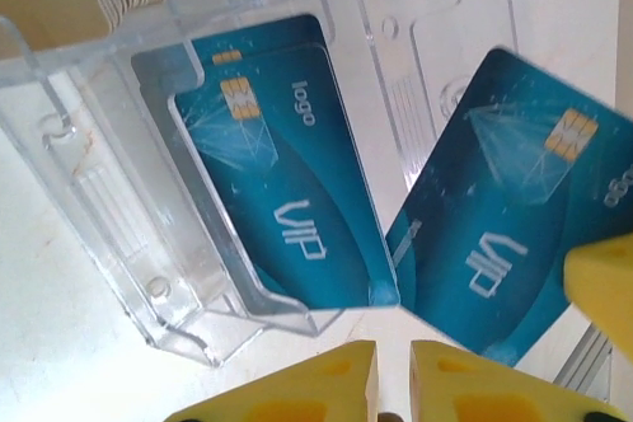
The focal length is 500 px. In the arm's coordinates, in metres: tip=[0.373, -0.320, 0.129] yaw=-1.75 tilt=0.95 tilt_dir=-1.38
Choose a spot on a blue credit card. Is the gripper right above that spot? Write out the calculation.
Blue credit card: pixel (535, 172)
Spot straight below the gripper: (123, 260)
Gap right in the picture: about 0.059 m
Gap up in the picture: about 0.029 m
Picture right, in the arm's axes = (cos(yaw), sin(yaw)) = (cos(-1.75), sin(-1.75)) = (-0.178, -0.984)
Picture up, in the arm's axes = (-sin(yaw), cos(yaw)) = (0.984, -0.178)
Move = gap right * picture right + gap up * picture up = 0.059 * (-0.178, -0.984) + 0.029 * (0.984, -0.178) = (0.018, -0.063) m
Target = tip + move = (0.373, -0.320) + (0.018, -0.063) = (0.391, -0.383) m
Length of the move = sqrt(0.018^2 + (-0.063)^2) = 0.066 m
Lined up (within 0.02 m)? 0.066 >= 0.02, so no
